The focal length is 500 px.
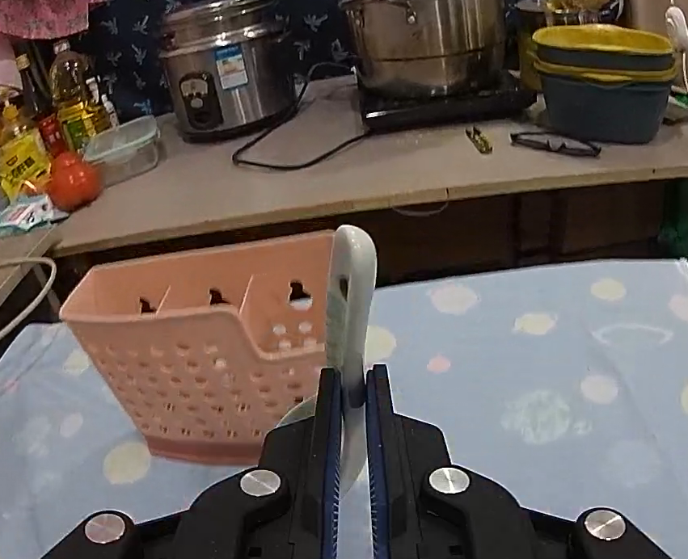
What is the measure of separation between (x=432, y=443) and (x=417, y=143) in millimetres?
669

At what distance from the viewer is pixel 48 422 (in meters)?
0.411

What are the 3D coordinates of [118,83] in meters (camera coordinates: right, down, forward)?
(-0.585, -0.499, 1.128)

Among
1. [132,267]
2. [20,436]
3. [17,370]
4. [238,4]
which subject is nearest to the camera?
[132,267]

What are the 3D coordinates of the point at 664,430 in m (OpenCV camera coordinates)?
(0.222, 0.108, 0.287)

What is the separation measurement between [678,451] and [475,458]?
144 millimetres

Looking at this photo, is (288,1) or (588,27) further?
(288,1)

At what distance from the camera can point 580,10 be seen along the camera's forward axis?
0.717 meters

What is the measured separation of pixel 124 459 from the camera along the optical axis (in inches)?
14.40

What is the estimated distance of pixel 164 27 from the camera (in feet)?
2.576

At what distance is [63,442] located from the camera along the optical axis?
1.278 ft

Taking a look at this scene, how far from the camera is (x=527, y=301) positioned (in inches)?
16.97

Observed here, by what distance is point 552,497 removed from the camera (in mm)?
275

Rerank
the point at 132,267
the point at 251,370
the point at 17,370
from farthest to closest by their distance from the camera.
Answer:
the point at 17,370, the point at 132,267, the point at 251,370

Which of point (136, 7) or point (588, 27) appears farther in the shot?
point (136, 7)

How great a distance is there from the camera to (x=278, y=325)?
347 mm

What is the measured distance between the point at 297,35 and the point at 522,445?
1.014m

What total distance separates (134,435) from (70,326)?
13.8 centimetres

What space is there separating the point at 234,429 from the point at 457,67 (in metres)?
0.624

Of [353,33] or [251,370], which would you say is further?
[353,33]

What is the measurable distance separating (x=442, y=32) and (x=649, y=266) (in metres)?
0.450

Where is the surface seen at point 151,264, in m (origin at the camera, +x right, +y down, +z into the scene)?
(-0.134, -0.010, 0.331)

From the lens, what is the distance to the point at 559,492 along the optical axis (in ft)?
0.907
